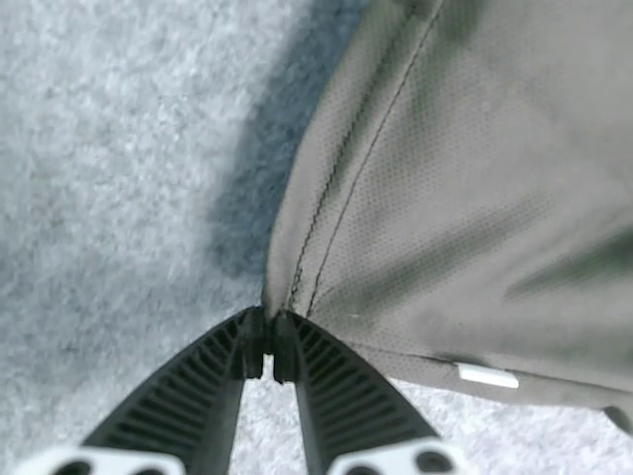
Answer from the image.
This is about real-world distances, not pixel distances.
- The point at (145,288) is how far from the point at (346,360)? Tell me briefly.
- About 7.7 centimetres.
- Tell me the distance from the viewpoint to the point at (145,288). Tell me briefly.
- It's about 14.6 centimetres away.
- Please tell me whether the point at (346,360) or the point at (108,459) is farther from the camera. Tell me briefly.
- The point at (346,360) is the farther one.
- Would you say the point at (618,223) is behind the point at (596,424), depth-wise, from the camera's view?
- Nope.
- Give an estimate of the distance between the point at (625,292) and the point at (618,223). Tell me briefly.
- The distance is about 2.3 centimetres.
- What's the camera's distance to the point at (121,168)? Tell me briefly.
- I'd estimate 13.9 centimetres.
